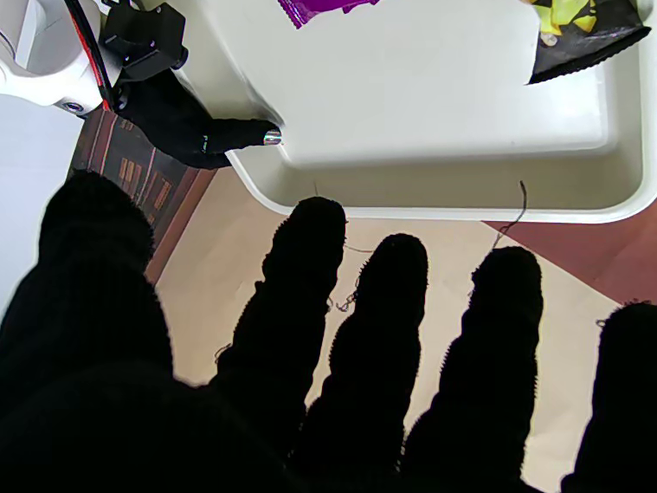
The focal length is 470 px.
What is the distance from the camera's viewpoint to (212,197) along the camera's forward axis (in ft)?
3.586

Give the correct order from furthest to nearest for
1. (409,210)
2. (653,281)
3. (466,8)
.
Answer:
(653,281), (409,210), (466,8)

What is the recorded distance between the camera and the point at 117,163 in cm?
90.7

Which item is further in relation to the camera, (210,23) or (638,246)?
(638,246)

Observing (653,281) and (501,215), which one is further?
(653,281)

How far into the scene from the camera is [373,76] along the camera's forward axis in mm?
359

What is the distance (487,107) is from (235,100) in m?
0.206

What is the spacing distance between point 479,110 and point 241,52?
19.4cm

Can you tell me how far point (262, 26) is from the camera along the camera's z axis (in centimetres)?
35.3

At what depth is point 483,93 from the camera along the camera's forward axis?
34.2cm

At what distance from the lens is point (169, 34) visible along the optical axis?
0.968 ft

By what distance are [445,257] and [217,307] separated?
526 mm

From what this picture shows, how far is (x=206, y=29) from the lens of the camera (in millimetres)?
363

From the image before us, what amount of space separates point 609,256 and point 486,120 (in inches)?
16.40

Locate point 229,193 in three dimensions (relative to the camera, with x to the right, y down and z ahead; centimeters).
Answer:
(-22.7, -12.3, 106.3)

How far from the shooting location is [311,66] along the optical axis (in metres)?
0.370

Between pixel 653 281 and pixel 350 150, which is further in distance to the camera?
pixel 653 281

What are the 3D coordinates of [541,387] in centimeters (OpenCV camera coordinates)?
(29.8, 19.8, 70.7)

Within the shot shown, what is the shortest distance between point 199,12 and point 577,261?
0.597 meters

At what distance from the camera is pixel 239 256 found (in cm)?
103.9

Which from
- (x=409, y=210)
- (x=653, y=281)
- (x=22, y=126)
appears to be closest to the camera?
(x=409, y=210)

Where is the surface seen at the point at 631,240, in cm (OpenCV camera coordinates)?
(39.2, -0.9, 65.2)

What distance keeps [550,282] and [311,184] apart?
447 millimetres
